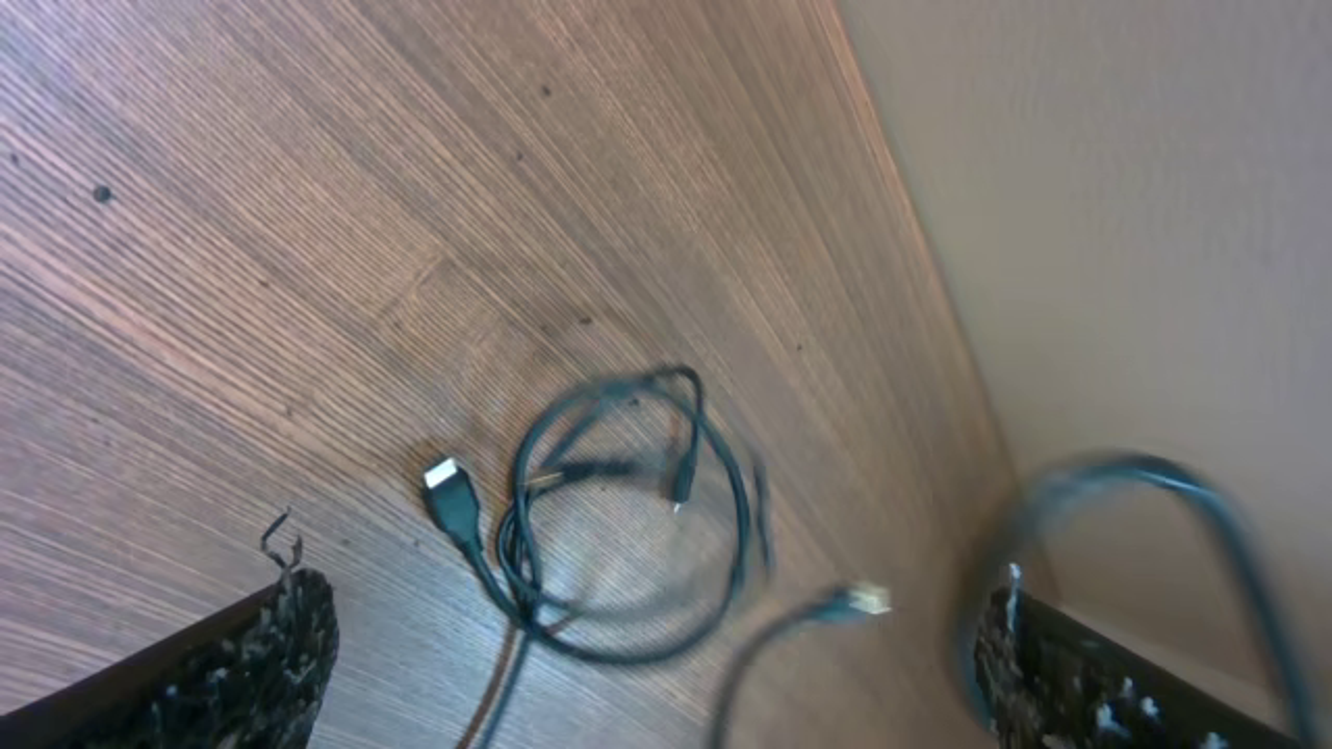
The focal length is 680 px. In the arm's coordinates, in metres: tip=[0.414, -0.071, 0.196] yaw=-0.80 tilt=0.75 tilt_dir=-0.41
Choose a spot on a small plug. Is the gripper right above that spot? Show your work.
Small plug: at (450, 496)
Spot straight below the gripper: (297, 381)
Gap right in the picture: about 0.057 m
Gap up in the picture: about -0.058 m
Picture right, in the arm's axes = (cos(yaw), sin(yaw)) = (cos(-0.80), sin(-0.80)) = (0.697, -0.717)
Picture up, in the arm's axes = (-sin(yaw), cos(yaw)) = (0.717, 0.697)
Move = gap right * picture right + gap up * picture up = 0.057 * (0.697, -0.717) + (-0.058) * (0.717, 0.697) = (-0.002, -0.081) m
Target = tip + move = (0.414, -0.071) + (-0.002, -0.081) = (0.412, -0.152) m
Length of the move = sqrt((-0.002)^2 + (-0.081)^2) = 0.081 m
Lined up (within 0.02 m)? 0.081 >= 0.02, so no
